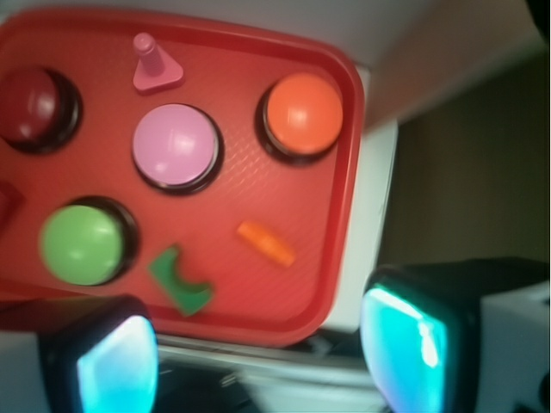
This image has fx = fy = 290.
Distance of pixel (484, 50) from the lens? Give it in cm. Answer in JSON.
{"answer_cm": 15.5}
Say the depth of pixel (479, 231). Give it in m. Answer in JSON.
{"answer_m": 0.218}
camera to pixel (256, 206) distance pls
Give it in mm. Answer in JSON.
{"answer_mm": 284}
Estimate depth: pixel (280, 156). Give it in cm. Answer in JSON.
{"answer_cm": 28.0}
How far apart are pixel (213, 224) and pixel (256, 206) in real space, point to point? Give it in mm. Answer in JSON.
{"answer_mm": 47}
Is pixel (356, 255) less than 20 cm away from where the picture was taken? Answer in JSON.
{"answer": false}
